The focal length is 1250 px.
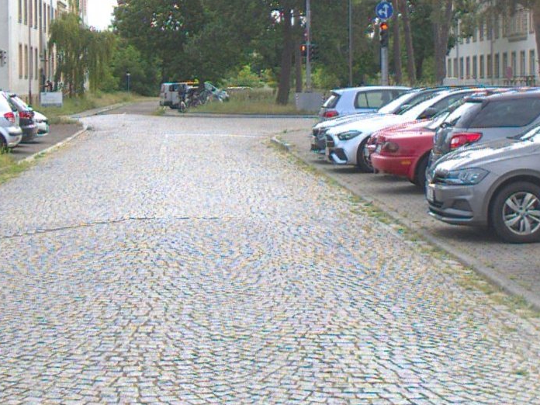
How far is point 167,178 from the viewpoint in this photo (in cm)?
2073

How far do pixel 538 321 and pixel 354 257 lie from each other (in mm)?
2890

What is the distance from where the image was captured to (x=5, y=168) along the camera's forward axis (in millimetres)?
23797

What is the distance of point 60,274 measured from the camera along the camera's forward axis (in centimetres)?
1017

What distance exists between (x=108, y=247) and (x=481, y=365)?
17.2 ft

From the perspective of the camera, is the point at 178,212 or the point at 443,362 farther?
the point at 178,212

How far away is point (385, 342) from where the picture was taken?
765cm

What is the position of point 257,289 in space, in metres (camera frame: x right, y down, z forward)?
(-0.10, 0.61, 9.49)

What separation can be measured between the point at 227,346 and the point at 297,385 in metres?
1.06

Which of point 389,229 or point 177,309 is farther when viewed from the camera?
point 389,229

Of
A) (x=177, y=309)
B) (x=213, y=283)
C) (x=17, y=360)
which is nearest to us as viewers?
(x=17, y=360)

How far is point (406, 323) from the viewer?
824 cm

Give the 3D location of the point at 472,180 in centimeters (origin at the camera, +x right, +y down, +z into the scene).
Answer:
(210, -22, 1318)

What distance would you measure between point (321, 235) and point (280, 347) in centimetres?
582

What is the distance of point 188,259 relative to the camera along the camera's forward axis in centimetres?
1101

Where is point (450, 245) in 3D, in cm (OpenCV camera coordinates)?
(179, 40, 1269)

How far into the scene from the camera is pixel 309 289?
955cm

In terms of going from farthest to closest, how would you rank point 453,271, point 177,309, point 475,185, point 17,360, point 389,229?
point 389,229, point 475,185, point 453,271, point 177,309, point 17,360

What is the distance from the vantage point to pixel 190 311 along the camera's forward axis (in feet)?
27.8

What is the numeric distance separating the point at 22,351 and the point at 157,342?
79 cm

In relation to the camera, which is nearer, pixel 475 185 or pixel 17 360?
pixel 17 360

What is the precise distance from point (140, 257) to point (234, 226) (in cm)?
265

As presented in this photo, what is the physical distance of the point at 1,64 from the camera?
217ft
